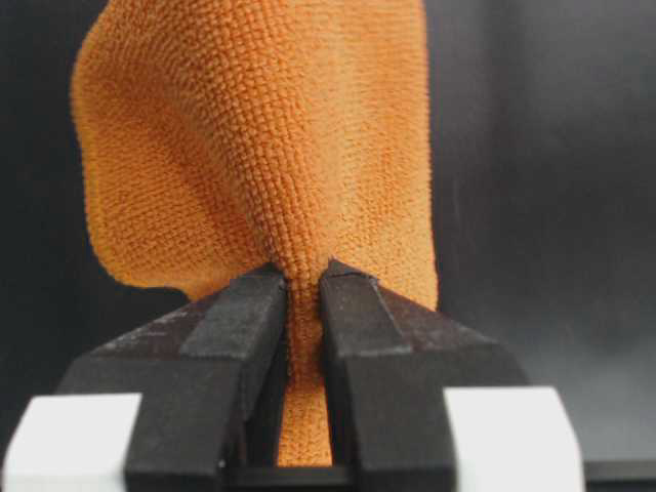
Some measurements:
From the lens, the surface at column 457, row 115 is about 13 inches away.
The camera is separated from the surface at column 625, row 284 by 13 inches.
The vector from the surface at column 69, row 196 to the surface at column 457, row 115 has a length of 8 inches.
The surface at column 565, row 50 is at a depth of 13 inches.
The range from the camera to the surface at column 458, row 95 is 13 inches.
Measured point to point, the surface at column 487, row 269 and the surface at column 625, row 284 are 3 inches apart.
